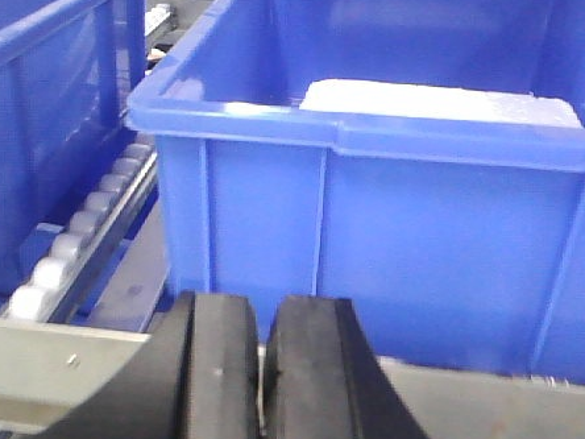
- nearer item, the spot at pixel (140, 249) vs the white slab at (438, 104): The spot at pixel (140, 249)
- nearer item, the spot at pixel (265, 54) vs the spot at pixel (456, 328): The spot at pixel (456, 328)
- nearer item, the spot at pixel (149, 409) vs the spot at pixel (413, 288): The spot at pixel (149, 409)
